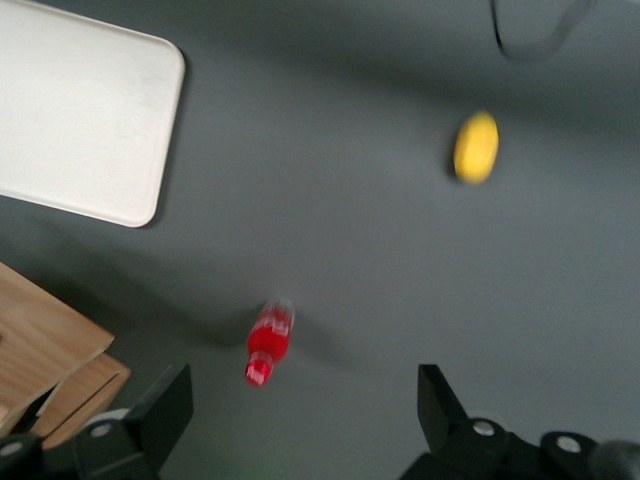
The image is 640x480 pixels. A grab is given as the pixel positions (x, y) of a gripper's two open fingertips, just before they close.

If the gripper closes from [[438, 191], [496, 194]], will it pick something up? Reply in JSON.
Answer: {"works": false, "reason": "misses"}

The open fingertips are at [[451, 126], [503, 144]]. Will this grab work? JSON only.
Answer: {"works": true}

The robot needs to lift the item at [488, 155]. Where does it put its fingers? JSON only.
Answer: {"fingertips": [[443, 150], [501, 153]]}

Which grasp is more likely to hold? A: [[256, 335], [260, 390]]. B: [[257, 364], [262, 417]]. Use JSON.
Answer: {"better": "A", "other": "finger_hits_object"}

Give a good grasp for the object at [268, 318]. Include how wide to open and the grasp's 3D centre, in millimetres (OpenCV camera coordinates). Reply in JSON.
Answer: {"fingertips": [[233, 352], [283, 380]], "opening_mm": 67, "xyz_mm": [-76, 147, 447]}

